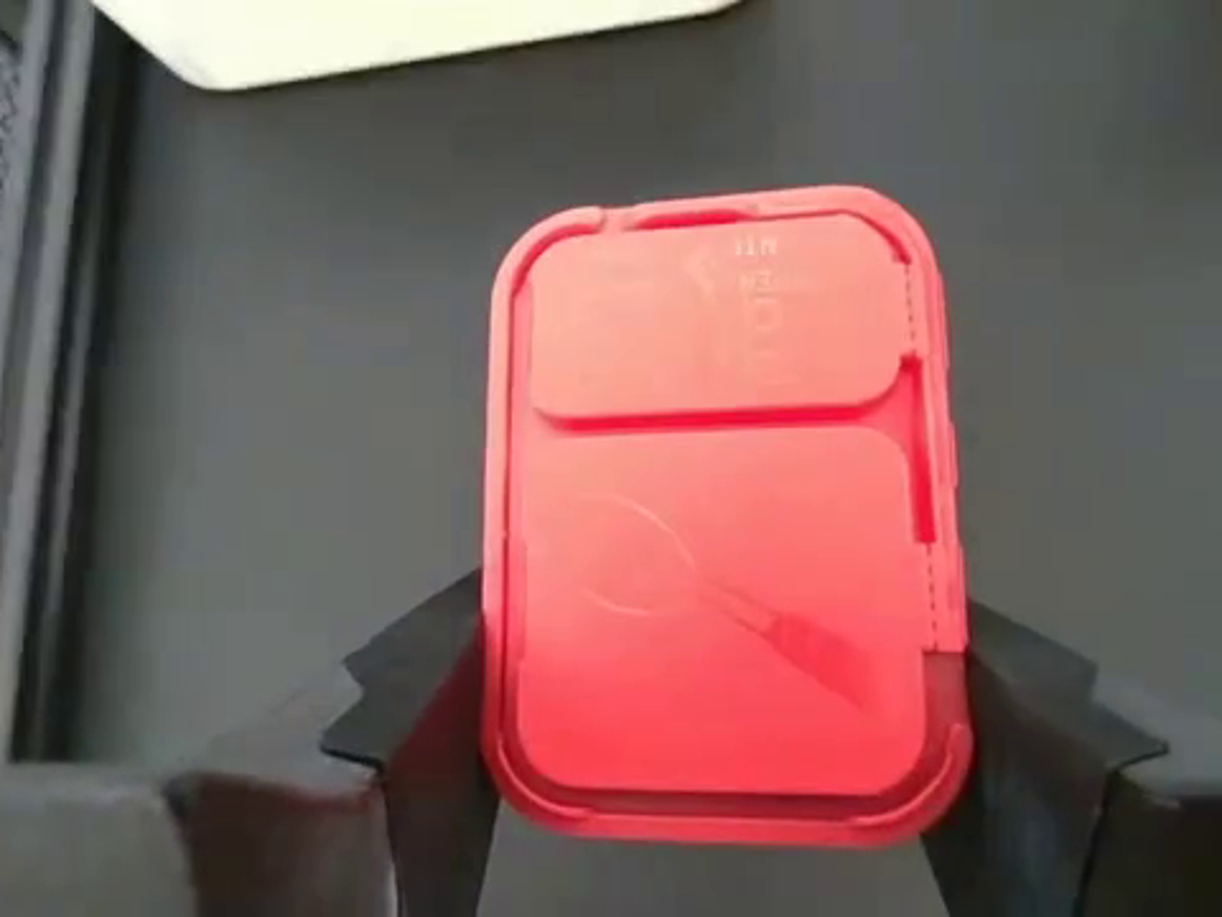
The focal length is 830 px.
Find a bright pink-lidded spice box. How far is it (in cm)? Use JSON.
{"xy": [721, 510], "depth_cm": 8.1}
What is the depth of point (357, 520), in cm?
20.2
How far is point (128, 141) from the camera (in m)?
0.23
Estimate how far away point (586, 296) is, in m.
0.09
